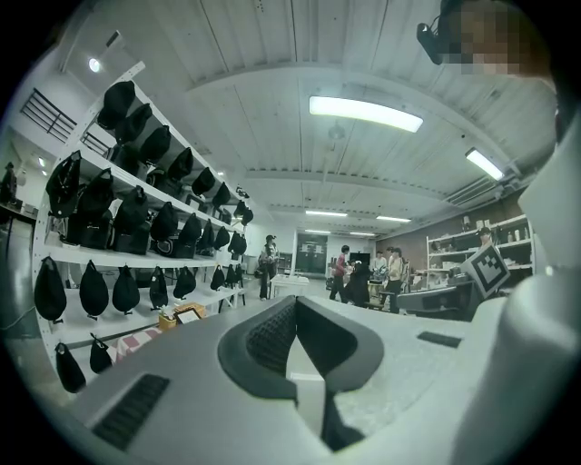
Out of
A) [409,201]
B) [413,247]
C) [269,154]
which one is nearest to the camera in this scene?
[269,154]

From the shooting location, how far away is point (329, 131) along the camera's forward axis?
4.150 feet

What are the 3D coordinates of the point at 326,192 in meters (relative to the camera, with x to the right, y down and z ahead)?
(0.878, -0.959, 3.383)

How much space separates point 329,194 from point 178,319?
360.7 centimetres

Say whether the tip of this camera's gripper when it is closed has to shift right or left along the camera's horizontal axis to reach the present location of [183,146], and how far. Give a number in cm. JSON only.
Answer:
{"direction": "left", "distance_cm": 77.2}

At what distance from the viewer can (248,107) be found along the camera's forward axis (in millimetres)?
1337

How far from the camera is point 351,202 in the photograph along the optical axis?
367.7cm

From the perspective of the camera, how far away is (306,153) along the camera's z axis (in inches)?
84.29

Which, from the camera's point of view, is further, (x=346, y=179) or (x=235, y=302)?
(x=346, y=179)

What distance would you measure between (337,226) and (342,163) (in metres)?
2.766

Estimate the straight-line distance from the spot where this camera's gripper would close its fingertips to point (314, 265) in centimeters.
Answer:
480.2

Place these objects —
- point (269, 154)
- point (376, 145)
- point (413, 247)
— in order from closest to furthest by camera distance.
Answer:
point (376, 145) < point (269, 154) < point (413, 247)

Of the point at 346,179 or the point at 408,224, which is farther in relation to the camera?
the point at 408,224

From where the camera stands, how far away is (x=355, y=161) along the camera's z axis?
2115mm

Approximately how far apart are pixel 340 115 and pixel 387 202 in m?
3.208

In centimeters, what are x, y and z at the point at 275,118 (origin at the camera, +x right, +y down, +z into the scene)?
(-21.8, -147.9, 150.6)

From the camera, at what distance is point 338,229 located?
4665 millimetres

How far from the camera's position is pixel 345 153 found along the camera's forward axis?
200.3 cm

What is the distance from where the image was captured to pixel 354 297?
1.624 metres

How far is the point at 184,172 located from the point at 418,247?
5878 mm

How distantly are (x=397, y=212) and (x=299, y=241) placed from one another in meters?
3.479

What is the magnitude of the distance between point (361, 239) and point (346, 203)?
1797 mm

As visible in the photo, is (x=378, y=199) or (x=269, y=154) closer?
(x=269, y=154)

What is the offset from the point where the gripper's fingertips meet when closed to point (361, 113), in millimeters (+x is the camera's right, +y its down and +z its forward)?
(642, -1150, 852)

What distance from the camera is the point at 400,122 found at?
914mm

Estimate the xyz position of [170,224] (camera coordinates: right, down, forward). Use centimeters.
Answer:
(-72.0, -3.3, 65.3)

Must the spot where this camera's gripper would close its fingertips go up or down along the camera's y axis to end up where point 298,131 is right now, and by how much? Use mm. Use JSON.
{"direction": "up", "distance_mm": 1459}
